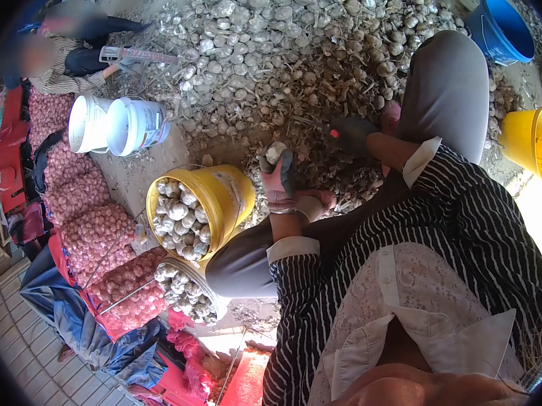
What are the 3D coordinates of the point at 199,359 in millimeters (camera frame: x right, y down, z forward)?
(-772, 1638, 1622)

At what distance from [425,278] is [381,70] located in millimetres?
559

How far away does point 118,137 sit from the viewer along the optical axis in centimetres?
68.7

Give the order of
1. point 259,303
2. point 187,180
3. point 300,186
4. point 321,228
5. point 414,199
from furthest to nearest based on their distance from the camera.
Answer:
point 259,303
point 300,186
point 187,180
point 321,228
point 414,199

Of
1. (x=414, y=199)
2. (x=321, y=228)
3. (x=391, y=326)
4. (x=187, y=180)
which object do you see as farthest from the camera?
(x=187, y=180)

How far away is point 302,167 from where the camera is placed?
0.691 m

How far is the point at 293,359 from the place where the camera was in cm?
23.1

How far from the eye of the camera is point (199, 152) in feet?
2.839

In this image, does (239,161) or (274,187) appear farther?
(239,161)

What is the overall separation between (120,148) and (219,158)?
18.11 inches

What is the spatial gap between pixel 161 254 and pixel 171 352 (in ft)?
7.856

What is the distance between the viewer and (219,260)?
1.613 ft

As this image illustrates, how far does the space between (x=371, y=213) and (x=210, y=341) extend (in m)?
1.838

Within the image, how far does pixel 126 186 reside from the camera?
1164mm

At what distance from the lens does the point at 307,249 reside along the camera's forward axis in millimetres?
425

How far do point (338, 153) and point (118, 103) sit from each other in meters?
0.903

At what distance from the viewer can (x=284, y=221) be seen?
1.507 ft

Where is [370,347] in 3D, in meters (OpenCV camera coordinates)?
(0.099, 0.147, 0.155)

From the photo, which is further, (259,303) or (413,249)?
(259,303)

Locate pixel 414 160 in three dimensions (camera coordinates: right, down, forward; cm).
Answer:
(23.9, -7.1, 28.2)

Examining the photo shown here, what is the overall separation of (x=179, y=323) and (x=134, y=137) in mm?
1524

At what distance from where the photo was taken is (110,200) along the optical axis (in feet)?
4.196
